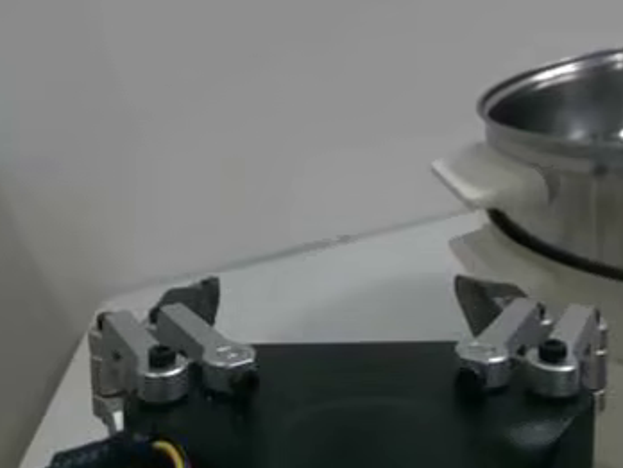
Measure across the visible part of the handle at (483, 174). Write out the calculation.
Real size ≈ 5.8 cm
Opposite edges: (440, 179), (536, 170)
Size in pixels = √((536 − 440)² + (179 − 170)²) = 96 px
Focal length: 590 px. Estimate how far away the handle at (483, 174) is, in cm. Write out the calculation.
Depth = focal length × real size / size in pixels = 590 × 5.8 / 96 = 35.6 cm
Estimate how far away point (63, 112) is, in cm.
69.7
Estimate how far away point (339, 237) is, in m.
0.777
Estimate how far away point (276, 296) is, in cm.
66.9
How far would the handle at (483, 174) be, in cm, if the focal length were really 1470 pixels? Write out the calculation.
Depth = focal length × real size / size in pixels = 1470 × 5.8 / 96 = 88.8 cm
